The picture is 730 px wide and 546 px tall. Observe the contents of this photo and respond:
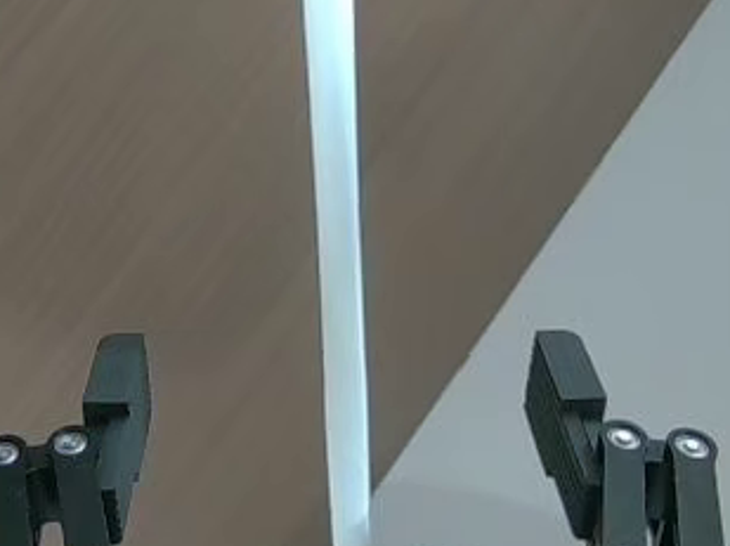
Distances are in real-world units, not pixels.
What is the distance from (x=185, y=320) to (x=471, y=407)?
322 mm

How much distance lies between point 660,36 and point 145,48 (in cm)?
51.7

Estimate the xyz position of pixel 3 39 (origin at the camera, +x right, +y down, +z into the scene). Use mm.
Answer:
(-130, -84, 321)

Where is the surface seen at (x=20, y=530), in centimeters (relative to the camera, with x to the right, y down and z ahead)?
(-5.4, 4.0, 14.6)

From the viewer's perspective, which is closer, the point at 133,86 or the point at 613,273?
the point at 133,86

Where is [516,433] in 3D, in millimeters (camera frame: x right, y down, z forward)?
(113, 119, 726)

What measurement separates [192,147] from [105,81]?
0.066m

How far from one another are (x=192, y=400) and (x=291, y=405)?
103mm

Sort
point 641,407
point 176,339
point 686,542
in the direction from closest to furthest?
1. point 686,542
2. point 176,339
3. point 641,407

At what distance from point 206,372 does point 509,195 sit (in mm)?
280

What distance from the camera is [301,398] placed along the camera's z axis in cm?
62.4

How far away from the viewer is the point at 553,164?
719mm

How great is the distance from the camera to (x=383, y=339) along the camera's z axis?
65.2 cm

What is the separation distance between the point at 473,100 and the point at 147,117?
0.252 m

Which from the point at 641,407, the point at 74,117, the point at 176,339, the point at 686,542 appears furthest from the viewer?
the point at 641,407

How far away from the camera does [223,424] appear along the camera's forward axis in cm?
57.2

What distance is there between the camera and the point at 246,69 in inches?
16.57

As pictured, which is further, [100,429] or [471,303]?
[471,303]

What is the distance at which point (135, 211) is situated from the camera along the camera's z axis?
1.370ft

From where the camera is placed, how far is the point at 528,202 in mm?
719

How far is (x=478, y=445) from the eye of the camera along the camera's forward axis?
73.6 cm

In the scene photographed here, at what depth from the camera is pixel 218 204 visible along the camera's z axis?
1.499 feet
